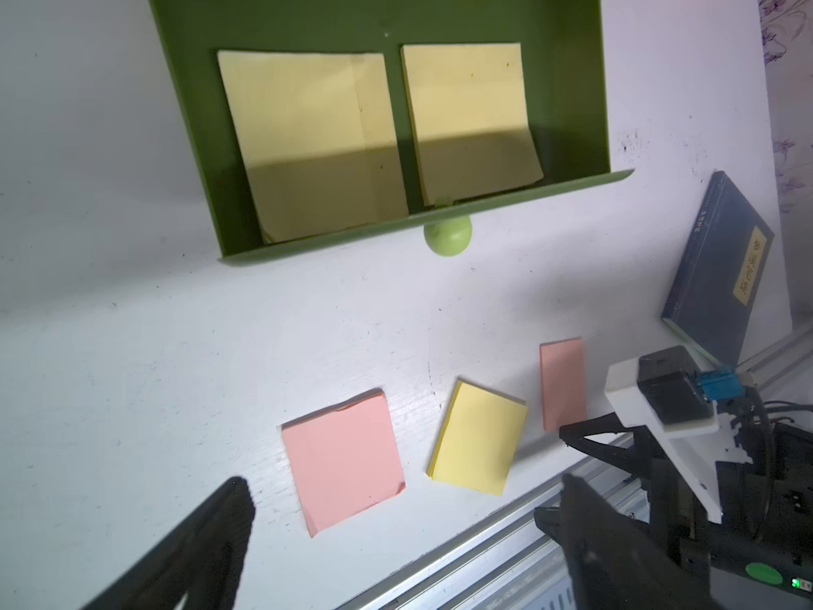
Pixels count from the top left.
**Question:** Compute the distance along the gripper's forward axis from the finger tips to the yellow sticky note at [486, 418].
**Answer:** Around 16.0 centimetres to go.

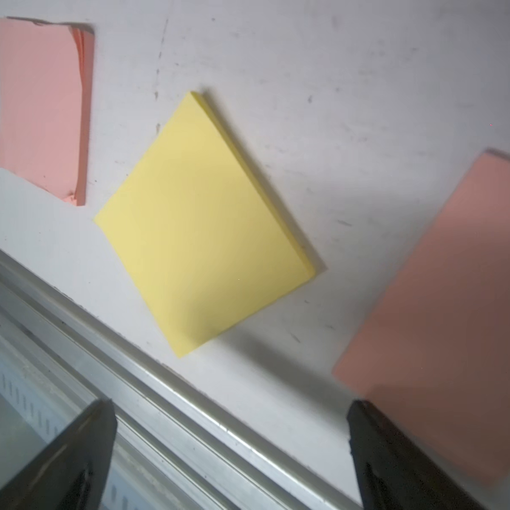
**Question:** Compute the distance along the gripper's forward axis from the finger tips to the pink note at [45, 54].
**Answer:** Around 10.4 centimetres to go.

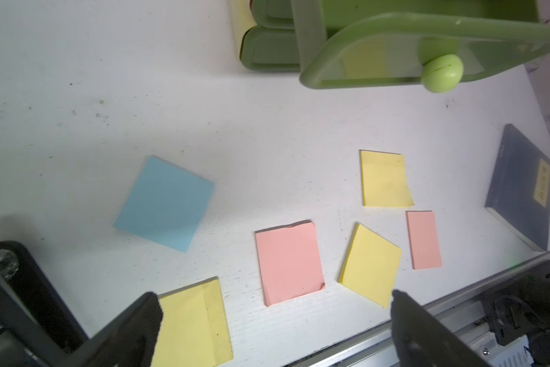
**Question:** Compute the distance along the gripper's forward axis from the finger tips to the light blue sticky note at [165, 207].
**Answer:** Around 14.6 centimetres to go.

